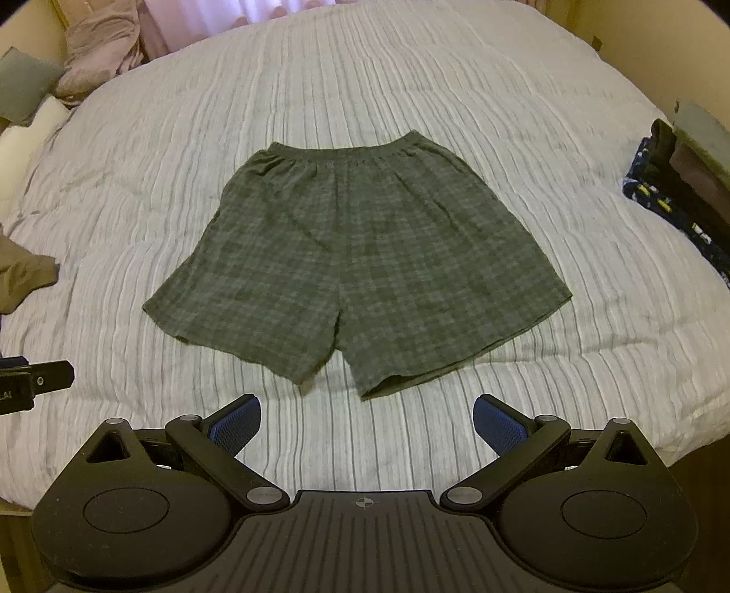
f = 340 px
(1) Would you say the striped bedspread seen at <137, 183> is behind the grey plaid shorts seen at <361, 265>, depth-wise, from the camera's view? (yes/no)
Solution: Yes
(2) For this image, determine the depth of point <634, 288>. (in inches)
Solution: 13.9 inches
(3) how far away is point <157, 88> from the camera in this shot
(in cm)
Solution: 74.5 centimetres
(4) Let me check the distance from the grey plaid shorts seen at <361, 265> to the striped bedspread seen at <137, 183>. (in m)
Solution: 0.527 metres
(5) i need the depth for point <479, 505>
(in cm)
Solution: 5.5 centimetres
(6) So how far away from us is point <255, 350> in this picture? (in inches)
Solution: 14.5 inches
